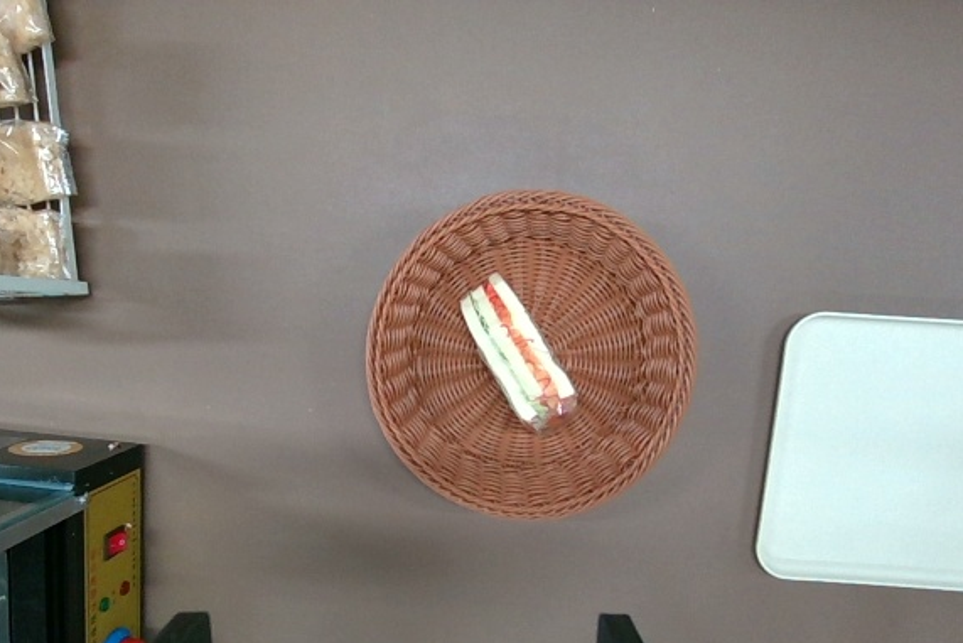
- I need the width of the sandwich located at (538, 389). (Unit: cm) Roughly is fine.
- roughly 5 centimetres
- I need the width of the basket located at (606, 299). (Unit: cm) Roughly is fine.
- roughly 29 centimetres
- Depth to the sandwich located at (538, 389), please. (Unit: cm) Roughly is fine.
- roughly 54 centimetres
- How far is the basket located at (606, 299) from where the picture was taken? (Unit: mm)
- roughly 617 millimetres
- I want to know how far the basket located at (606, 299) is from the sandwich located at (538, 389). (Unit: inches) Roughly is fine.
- roughly 5 inches
